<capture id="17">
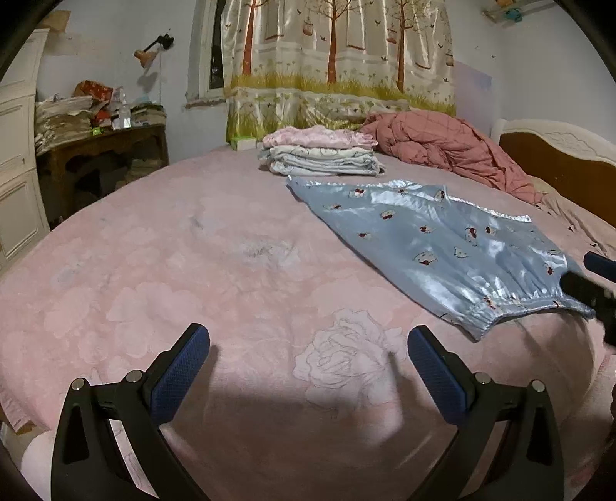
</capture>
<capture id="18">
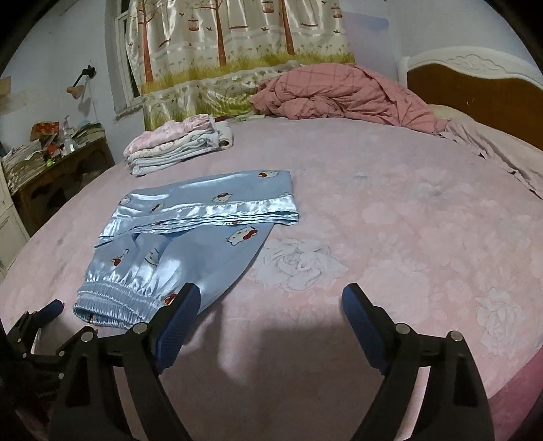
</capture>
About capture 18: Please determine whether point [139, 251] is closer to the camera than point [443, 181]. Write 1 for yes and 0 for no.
1

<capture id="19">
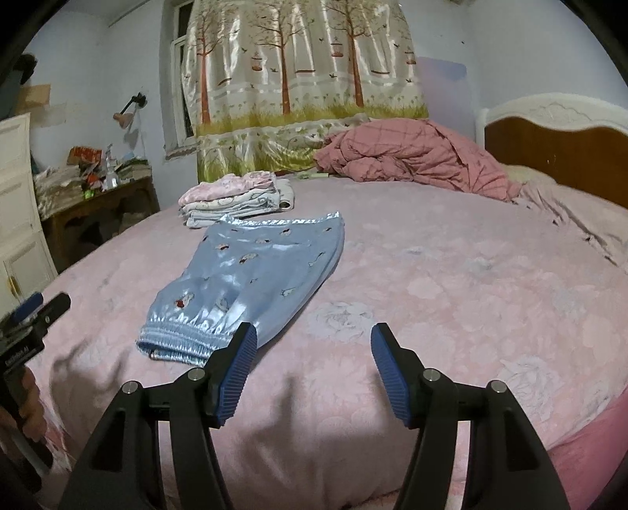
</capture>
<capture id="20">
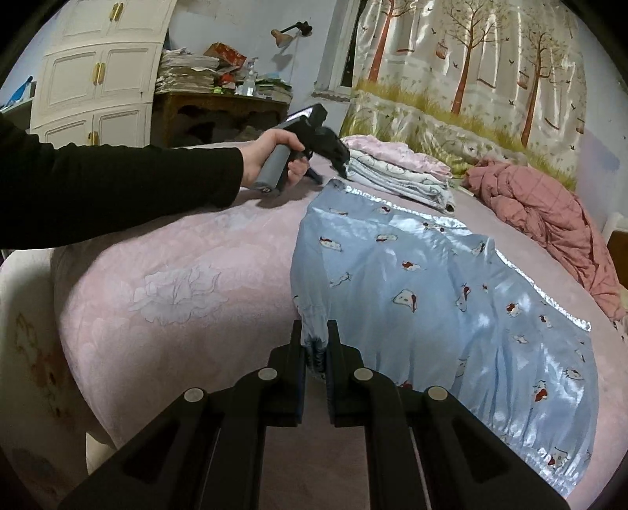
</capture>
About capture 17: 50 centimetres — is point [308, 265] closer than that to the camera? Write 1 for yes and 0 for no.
1

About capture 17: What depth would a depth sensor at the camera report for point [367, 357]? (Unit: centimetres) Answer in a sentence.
The z-distance from the camera to point [367, 357] is 13.4 centimetres.

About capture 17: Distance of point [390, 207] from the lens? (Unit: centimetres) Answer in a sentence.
Looking through the camera, point [390, 207] is about 35.8 centimetres away.

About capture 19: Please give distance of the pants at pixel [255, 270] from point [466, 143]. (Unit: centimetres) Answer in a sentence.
The 3D distance between the pants at pixel [255, 270] and point [466, 143] comes to 104.2 centimetres.

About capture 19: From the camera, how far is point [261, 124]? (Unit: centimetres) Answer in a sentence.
Relative to the camera, point [261, 124] sits at a depth of 125.0 centimetres.

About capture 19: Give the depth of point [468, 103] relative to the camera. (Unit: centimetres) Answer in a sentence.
The depth of point [468, 103] is 110.5 centimetres.

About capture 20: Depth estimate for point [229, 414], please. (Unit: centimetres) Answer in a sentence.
The image puts point [229, 414] at a depth of 5.7 centimetres.

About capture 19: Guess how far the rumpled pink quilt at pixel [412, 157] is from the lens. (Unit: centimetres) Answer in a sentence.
Looking through the camera, the rumpled pink quilt at pixel [412, 157] is about 93.7 centimetres away.

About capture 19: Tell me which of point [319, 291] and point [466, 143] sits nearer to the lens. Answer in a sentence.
Looking at point [319, 291] and point [466, 143], what sits nearer the lens is point [319, 291].

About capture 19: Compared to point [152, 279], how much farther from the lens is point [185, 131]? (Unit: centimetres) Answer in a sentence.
With point [152, 279] set to zero depth, point [185, 131] sits at 106.2 centimetres.

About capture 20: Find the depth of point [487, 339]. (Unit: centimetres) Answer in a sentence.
Point [487, 339] appears at a camera distance of 16.4 centimetres.

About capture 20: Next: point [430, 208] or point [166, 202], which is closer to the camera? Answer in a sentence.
Between point [430, 208] and point [166, 202], the one more in the foreground is point [166, 202].

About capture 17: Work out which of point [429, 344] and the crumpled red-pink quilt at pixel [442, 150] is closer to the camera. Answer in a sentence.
Of point [429, 344] and the crumpled red-pink quilt at pixel [442, 150], the camera is closer to point [429, 344].

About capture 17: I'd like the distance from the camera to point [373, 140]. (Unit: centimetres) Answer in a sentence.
Relative to the camera, point [373, 140] sits at a depth of 56.5 centimetres.

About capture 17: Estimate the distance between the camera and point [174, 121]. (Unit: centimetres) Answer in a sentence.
Relative to the camera, point [174, 121] sits at a depth of 119.5 centimetres.

